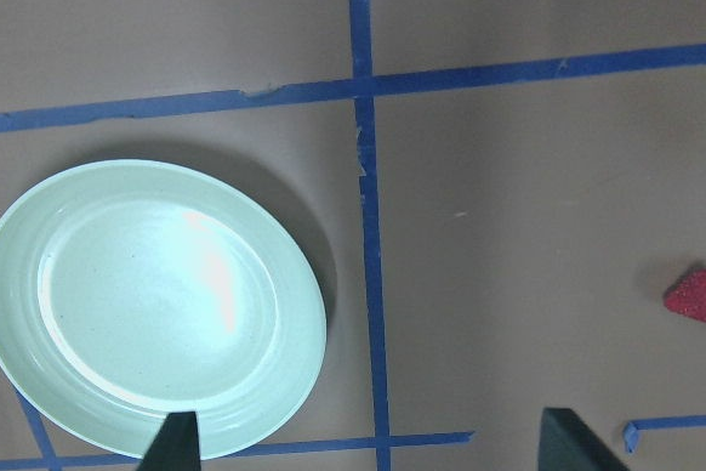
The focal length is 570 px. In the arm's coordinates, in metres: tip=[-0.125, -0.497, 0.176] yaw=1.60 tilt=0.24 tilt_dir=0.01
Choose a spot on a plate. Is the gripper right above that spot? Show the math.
Plate: at (143, 293)
Spot straight below the gripper: (354, 218)
Offset right in the picture ≈ -0.124 m
Offset up in the picture ≈ -0.042 m
Picture right, in the arm's axes = (cos(yaw), sin(yaw)) = (cos(1.60), sin(1.60)) = (-0.029, 1.000)
Picture up, in the arm's axes = (-sin(yaw), cos(yaw)) = (-1.000, -0.029)
Move = offset right * picture right + offset up * picture up = -0.124 * (-0.029, 1.000) + (-0.042) * (-1.000, -0.029) = (0.046, -0.123) m
New position = tip + move = (-0.125, -0.497) + (0.046, -0.123) = (-0.079, -0.620) m
Distance to move = sqrt(0.046^2 + (-0.123)^2) = 0.131 m
Lined up (within 0.02 m)? 0.131 >= 0.02, so no
